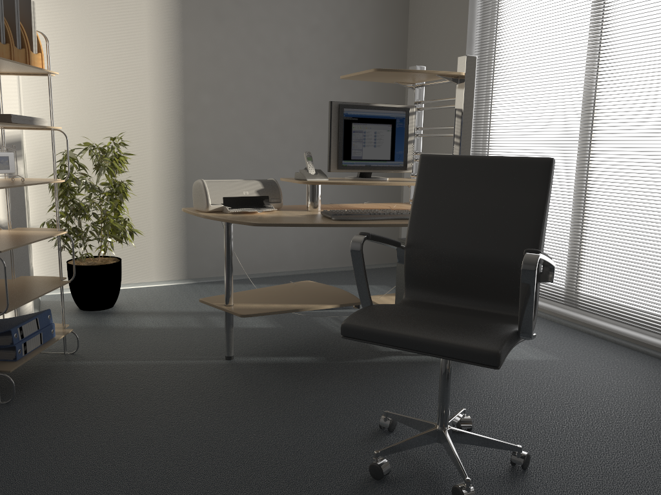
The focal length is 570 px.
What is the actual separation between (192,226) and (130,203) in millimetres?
487

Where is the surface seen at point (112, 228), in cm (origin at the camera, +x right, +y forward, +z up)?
(-141, 370, 12)

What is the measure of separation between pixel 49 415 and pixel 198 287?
6.92 feet

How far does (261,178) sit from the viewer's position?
181 inches

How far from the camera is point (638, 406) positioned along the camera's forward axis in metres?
2.45

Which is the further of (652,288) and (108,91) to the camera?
(108,91)

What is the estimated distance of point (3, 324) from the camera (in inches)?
102

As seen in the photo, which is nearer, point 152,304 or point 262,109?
point 152,304

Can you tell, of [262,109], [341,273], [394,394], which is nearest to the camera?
[394,394]

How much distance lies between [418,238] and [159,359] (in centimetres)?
151

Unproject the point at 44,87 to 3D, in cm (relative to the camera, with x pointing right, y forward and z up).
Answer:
(-191, 383, 107)

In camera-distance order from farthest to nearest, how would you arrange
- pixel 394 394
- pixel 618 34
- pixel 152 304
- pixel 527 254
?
pixel 152 304
pixel 618 34
pixel 394 394
pixel 527 254

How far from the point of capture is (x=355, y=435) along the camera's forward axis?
7.04 ft

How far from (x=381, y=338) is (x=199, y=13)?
337cm

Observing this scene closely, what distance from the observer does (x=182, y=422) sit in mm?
2214

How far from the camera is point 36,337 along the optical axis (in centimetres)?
258

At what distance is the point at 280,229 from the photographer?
4.75 meters

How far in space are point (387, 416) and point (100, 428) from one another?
108 centimetres

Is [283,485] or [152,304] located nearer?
[283,485]

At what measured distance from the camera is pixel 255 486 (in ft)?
5.92

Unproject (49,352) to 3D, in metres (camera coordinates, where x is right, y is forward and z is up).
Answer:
(-1.43, 2.91, -0.54)

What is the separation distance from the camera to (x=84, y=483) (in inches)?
71.0

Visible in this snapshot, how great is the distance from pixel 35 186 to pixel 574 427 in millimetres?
3577
